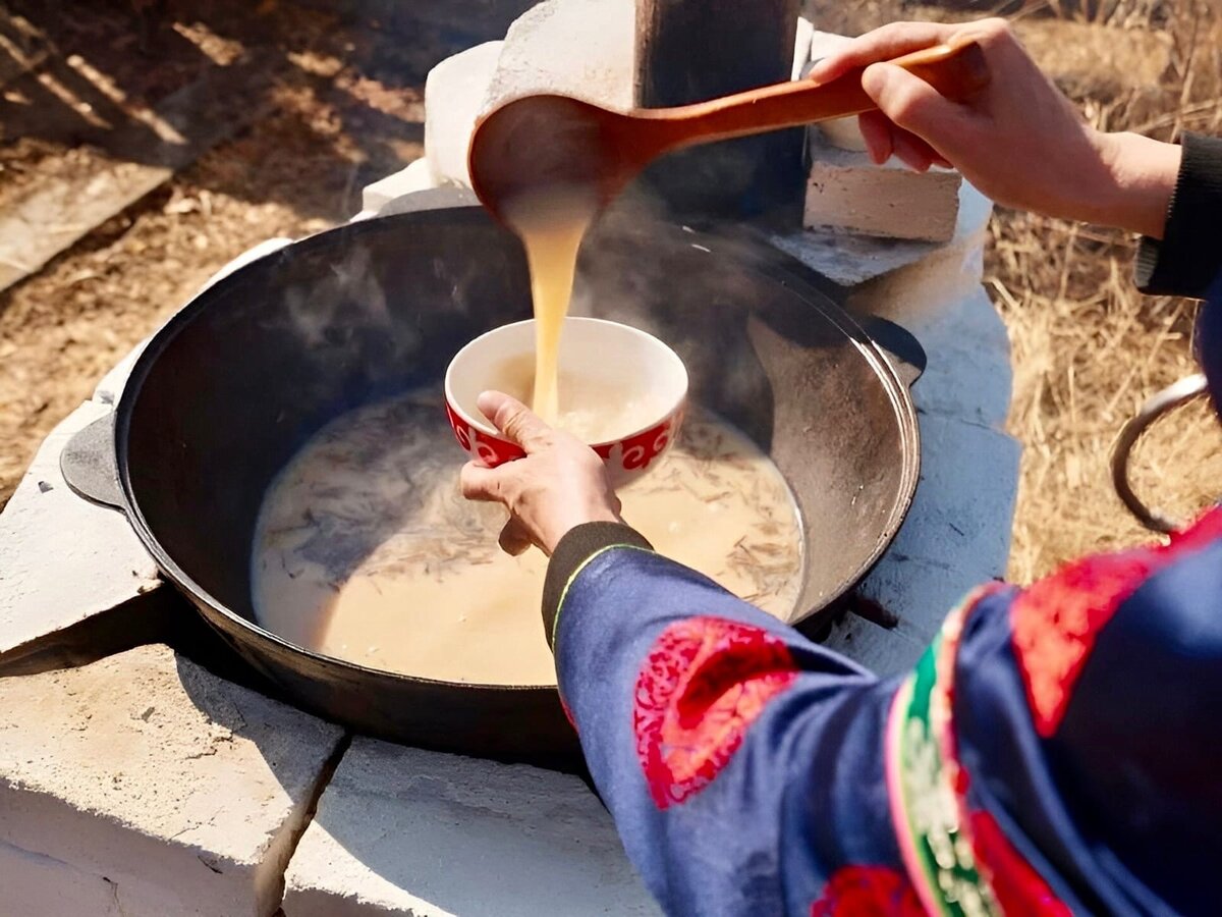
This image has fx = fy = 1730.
End to end, the bowl with red pattern located at (592, 390) spans about 6.2 inches.
The estimate for the length of the wooden ladle located at (648, 135) is 12.9 inches.
The camera sees the wooden ladle located at (648, 135) at a depth of 42.8 inches.
